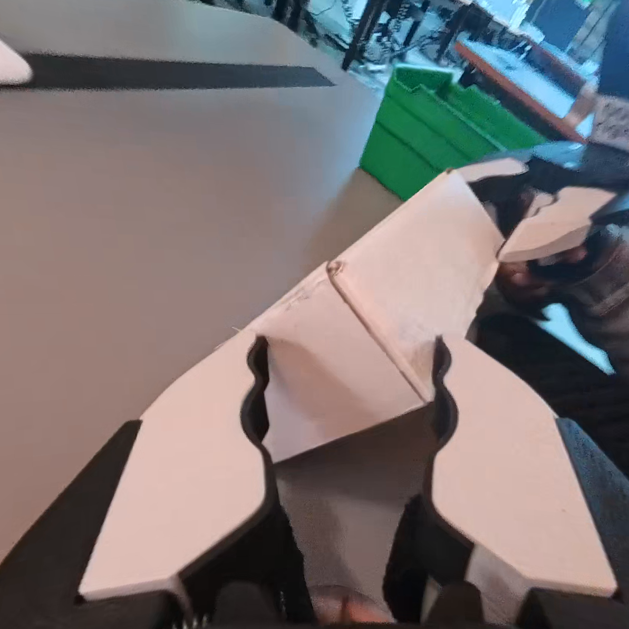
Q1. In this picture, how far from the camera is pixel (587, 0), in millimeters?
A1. 5178

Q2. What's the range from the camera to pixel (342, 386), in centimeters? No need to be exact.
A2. 14

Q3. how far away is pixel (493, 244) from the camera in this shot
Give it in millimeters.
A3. 219

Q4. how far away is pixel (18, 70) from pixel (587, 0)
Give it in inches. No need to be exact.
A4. 269

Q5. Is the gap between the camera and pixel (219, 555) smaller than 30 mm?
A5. no

